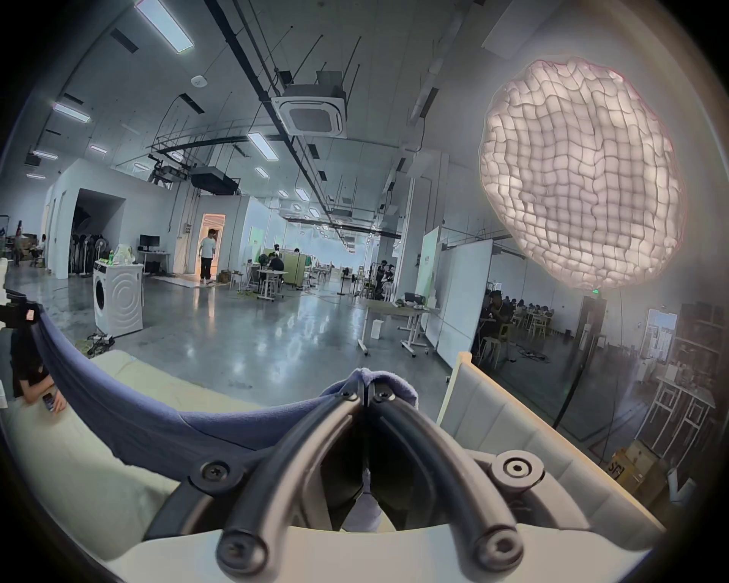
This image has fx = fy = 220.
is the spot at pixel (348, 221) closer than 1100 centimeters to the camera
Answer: yes
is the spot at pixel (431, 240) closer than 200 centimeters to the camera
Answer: no
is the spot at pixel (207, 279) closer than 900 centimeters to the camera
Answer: yes
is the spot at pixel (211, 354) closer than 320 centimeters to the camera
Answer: yes
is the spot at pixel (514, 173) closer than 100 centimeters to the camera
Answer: yes
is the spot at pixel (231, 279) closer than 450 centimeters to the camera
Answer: no
